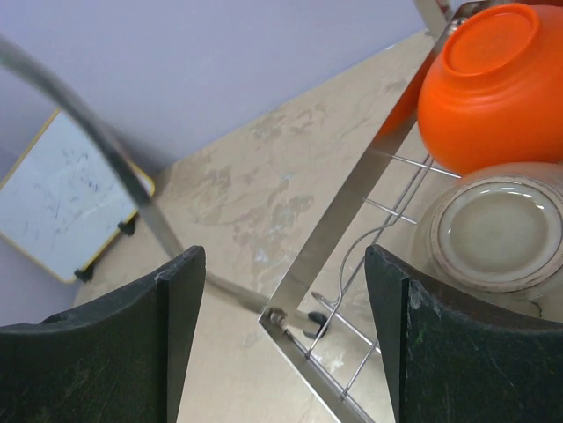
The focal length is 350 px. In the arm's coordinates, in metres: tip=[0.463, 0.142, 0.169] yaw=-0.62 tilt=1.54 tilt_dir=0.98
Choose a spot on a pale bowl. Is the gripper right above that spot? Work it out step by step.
Pale bowl: pixel (497, 233)
Spot straight below the gripper: (423, 336)
Gap right in the picture ≈ 0.076 m
Gap up in the picture ≈ 0.002 m
Picture right, in the arm's axes = (cos(yaw), sin(yaw)) = (cos(-0.62), sin(-0.62)) = (0.814, -0.581)
Picture up, in the arm's axes = (-sin(yaw), cos(yaw)) = (0.581, 0.814)
Move = gap right × picture right + gap up × picture up = 0.076 × (0.814, -0.581) + 0.002 × (0.581, 0.814) = (0.063, -0.043) m
Goal = tip + move = (0.463, 0.142) + (0.063, -0.043) = (0.526, 0.099) m
Distance to move = √(0.063² + (-0.043)²) = 0.076 m
Lined up (within 0.02 m)? 0.076 ≥ 0.02, so no
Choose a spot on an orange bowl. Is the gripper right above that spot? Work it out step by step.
Orange bowl: pixel (497, 84)
Spot straight below the gripper: (423, 336)
Gap right in the picture ≈ 0.103 m
Gap up in the picture ≈ 0.082 m
Picture right, in the arm's axes = (cos(yaw), sin(yaw)) = (cos(-0.62), sin(-0.62)) = (0.814, -0.581)
Picture up, in the arm's axes = (-sin(yaw), cos(yaw)) = (0.581, 0.814)
Move = gap right × picture right + gap up × picture up = 0.103 × (0.814, -0.581) + 0.082 × (0.581, 0.814) = (0.131, 0.007) m
Goal = tip + move = (0.463, 0.142) + (0.131, 0.007) = (0.594, 0.149) m
Distance to move = √(0.131² + 0.007²) = 0.131 m
Lined up (within 0.02 m)? 0.131 ≥ 0.02, so no
